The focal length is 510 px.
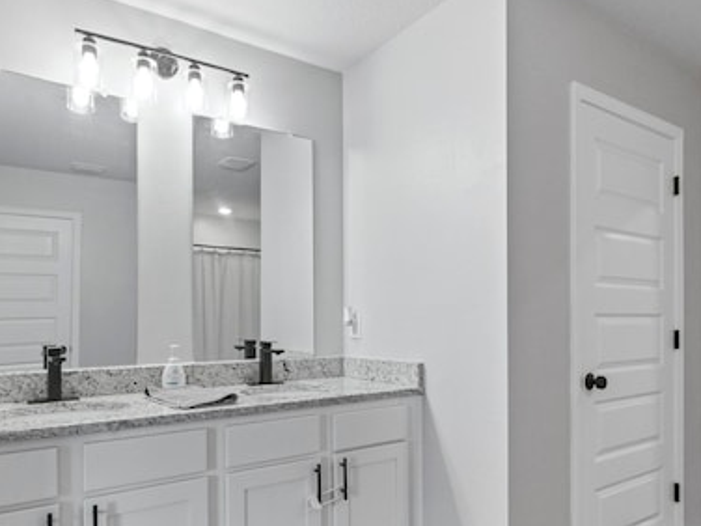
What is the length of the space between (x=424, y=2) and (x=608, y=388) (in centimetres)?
172

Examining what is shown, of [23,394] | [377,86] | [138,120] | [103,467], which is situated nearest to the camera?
[103,467]

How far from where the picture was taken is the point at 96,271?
193 centimetres

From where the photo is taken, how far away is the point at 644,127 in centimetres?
242

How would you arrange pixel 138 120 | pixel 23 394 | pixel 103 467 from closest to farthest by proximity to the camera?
pixel 103 467 → pixel 23 394 → pixel 138 120

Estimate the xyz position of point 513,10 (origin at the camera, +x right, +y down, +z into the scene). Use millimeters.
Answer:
(557, -859, 1914)

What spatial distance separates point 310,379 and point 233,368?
0.38m

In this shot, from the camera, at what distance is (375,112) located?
2.46 metres

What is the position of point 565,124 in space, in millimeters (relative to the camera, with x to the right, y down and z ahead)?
(808, -512, 2062)

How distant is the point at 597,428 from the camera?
2.07 metres

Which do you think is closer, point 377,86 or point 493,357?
point 493,357

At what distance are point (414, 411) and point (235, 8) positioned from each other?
5.77ft

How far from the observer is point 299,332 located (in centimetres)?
239

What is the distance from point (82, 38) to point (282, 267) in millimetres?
1178

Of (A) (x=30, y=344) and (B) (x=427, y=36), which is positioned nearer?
(A) (x=30, y=344)

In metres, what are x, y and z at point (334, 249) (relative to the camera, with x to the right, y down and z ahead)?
(-0.08, -0.06, 2.54)

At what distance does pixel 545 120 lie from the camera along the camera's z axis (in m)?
1.99

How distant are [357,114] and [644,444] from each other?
1.99 meters

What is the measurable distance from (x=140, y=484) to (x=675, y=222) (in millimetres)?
2554

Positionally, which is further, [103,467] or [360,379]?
[360,379]

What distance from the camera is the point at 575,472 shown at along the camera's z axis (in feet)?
6.40

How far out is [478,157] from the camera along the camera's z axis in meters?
1.94

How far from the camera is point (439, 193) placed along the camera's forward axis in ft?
6.88
